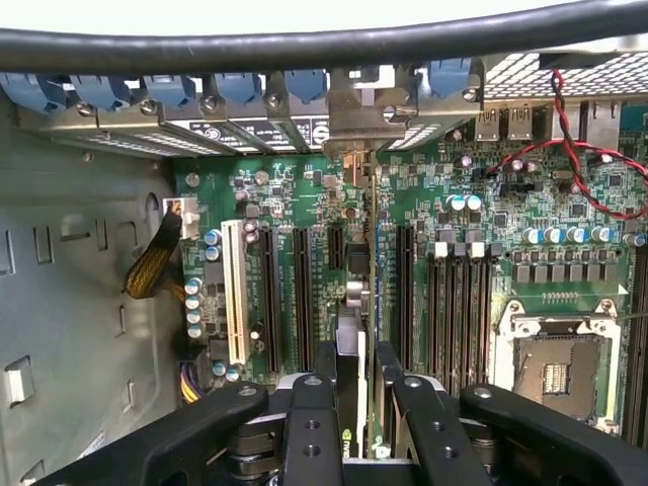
Question: Give the pixel coordinates of any blue clips.
Answer: <304, 87>

Question: I'd like the distance from the camera to the spot at <173, 144>. Answer in a sentence.
Answer: From the lens, the spot at <173, 144> is about 6.8 in away.

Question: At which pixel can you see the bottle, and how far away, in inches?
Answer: I can't spot any bottle.

Question: Point to the green main board, then give the depth in inches.
Answer: <567, 203>, 9.2 in

Question: Depth of the processor socket from the viewer? Answer in a sentence.
Answer: From where the picture was taken, the processor socket is about 9.7 in away.

Question: how far the spot at <119, 128> from the spot at <385, 235>
Answer in a sentence.
Answer: The distance from the spot at <119, 128> to the spot at <385, 235> is 6.1 in.

